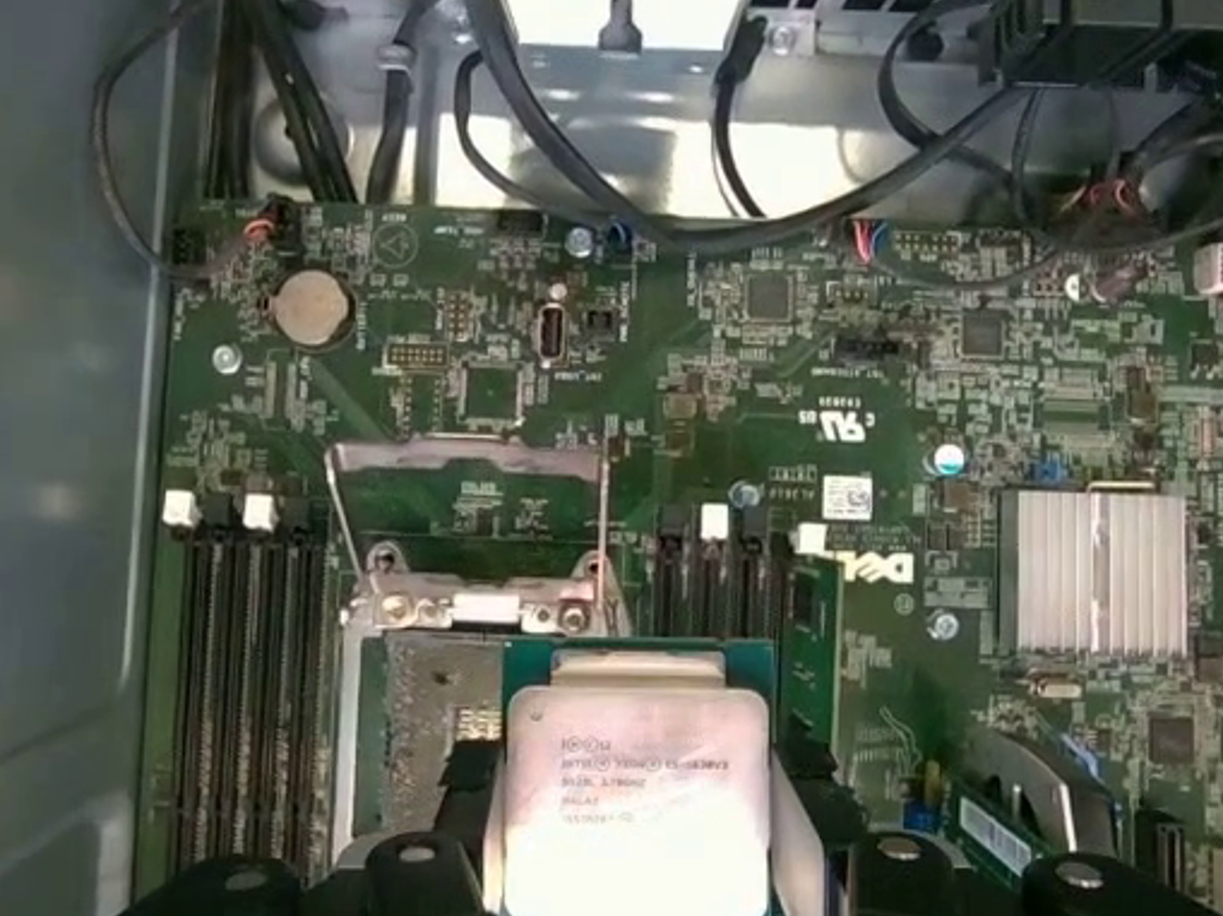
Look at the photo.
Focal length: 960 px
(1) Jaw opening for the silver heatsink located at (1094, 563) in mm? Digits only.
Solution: 47
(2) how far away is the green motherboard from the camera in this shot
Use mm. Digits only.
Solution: 256
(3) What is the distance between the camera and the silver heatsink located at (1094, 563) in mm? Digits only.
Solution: 242
